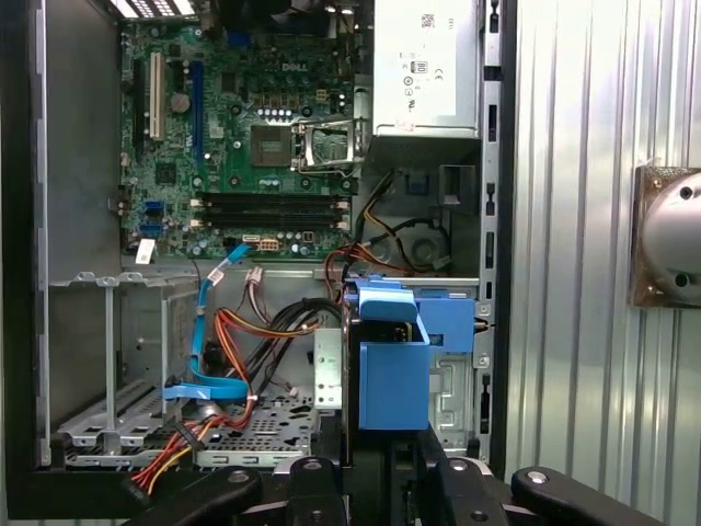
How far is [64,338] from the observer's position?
0.345 metres

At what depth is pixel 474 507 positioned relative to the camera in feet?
0.295

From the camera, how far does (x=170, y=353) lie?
1.123 ft

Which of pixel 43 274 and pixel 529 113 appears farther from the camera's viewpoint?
pixel 529 113

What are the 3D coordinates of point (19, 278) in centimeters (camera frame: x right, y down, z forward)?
(-23.1, 0.7, 29.9)

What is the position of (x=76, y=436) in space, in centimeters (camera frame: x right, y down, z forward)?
(-20.4, 12.5, 31.9)

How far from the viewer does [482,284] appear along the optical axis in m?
0.316

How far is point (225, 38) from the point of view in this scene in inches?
17.73

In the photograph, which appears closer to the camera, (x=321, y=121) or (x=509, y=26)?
(x=509, y=26)

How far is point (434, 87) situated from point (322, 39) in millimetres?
193

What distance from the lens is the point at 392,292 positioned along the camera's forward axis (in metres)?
0.134

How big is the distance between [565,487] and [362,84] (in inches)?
16.92

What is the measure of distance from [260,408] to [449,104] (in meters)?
0.326

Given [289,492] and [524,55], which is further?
[524,55]

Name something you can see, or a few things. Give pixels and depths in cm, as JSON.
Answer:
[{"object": "disk", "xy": [392, 378], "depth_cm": 12.2}]

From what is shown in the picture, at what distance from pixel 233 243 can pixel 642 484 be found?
54.3cm

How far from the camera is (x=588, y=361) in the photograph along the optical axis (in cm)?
49.5

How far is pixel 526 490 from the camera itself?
10.1 cm
